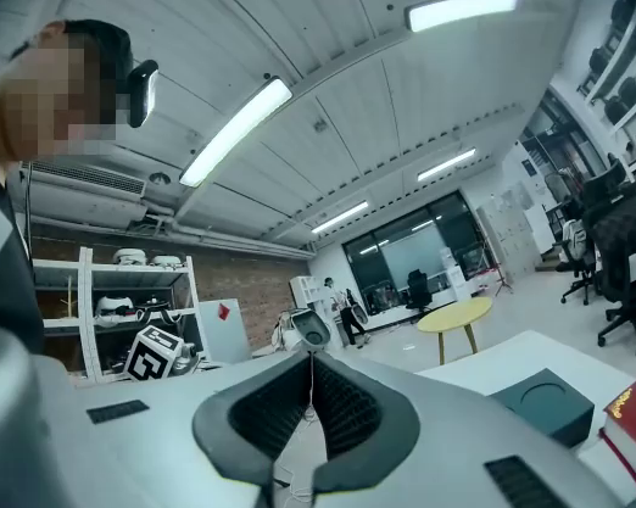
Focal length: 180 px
Of the point at [275, 155] and the point at [457, 194], is the latter farther from the camera?
Answer:
yes
Give the depth of the point at [325, 301] relative to the camera. (in metres) No need to be exact.
Answer:
5.0 meters
How far does the camera sit from the point at [380, 145]? (in metres) No need to be exact.
Answer:
2.5 meters
From the camera's point of view, is the point at [422, 106] more than 4.1 meters away?
Answer:
no
Estimate the distance between the camera and the point at [341, 140]. (in metres) No need to be exact.
Answer:
2.2 meters
What's the spatial distance between the point at [334, 180] and the point at [341, 140]? (in metres) No need to be exact.
Answer:
0.9 meters
